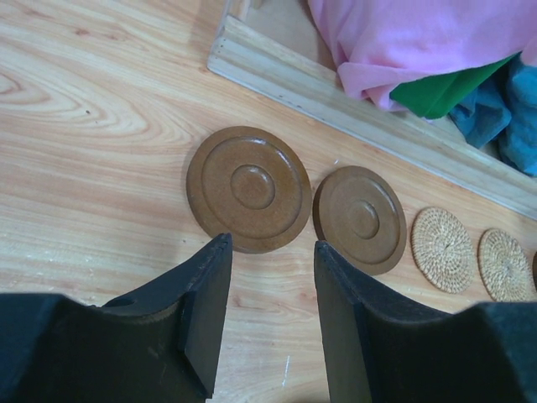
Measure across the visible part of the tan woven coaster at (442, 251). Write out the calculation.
Real size ≈ 9.6 cm
Edge pixels: (428, 207), (456, 292)
Size in the image = √((456 - 428)² + (292 - 207)²) = 89 px
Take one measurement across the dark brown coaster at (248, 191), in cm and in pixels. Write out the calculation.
Real size ≈ 10.7 cm
Edge pixels: (193, 159), (306, 221)
Size in the image = √((306 - 193)² + (221 - 159)²) = 129 px
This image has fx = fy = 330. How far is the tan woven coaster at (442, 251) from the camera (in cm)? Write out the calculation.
Distance = focal length · real size / size in the image = 330 · 9.6 / 89 = 35.6 cm
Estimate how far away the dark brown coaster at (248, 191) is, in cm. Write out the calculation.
Distance = focal length · real size / size in the image = 330 · 10.7 / 129 = 27.4 cm
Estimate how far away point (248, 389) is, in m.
0.233
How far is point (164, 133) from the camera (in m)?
0.259
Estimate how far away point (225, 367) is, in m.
0.230
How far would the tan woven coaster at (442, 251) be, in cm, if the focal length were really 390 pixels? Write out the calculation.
Distance = focal length · real size / size in the image = 390 · 9.6 / 89 = 42.1 cm
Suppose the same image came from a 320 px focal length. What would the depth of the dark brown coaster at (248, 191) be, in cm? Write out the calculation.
Distance = focal length · real size / size in the image = 320 · 10.7 / 129 = 26.5 cm
